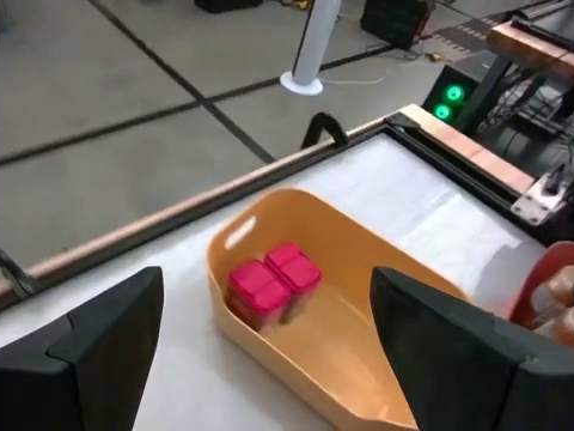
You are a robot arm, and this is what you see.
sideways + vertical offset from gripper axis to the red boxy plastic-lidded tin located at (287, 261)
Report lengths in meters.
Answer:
Right 0.05 meters / down 0.15 meters.
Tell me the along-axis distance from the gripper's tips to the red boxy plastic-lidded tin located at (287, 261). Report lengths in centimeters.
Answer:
About 33 centimeters.
